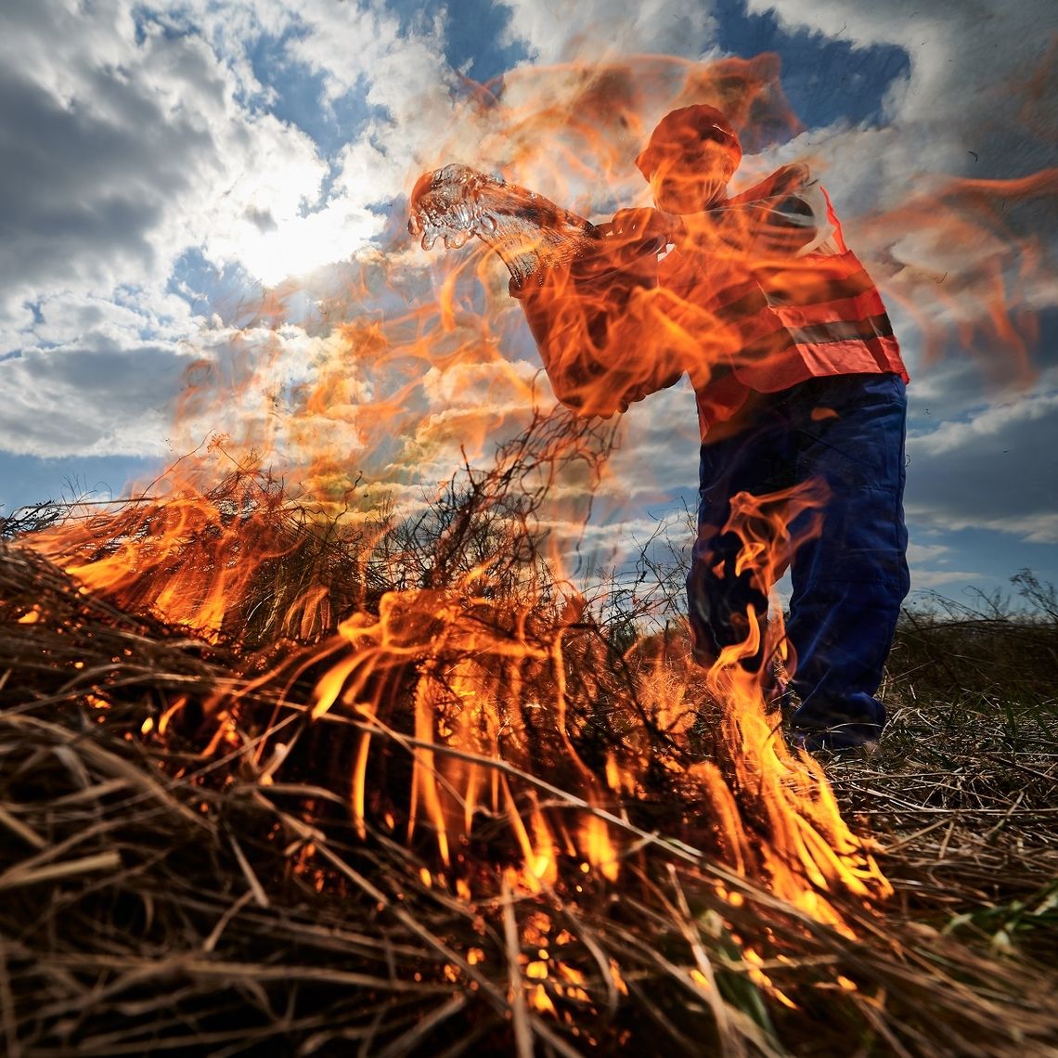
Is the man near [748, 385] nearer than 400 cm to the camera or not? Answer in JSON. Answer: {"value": true}
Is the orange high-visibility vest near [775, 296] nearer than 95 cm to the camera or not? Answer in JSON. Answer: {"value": false}
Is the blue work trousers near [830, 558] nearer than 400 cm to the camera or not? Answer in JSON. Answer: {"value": true}
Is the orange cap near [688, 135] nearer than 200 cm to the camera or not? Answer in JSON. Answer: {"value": false}
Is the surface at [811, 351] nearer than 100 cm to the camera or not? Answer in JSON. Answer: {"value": false}
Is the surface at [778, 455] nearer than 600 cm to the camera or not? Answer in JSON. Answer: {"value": true}
